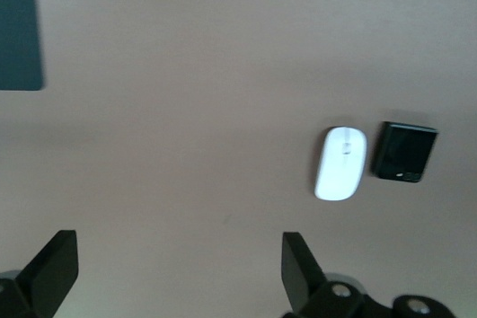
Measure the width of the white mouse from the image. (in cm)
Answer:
6.2
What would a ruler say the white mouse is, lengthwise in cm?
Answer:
10.7
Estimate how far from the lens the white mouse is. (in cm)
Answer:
48.3
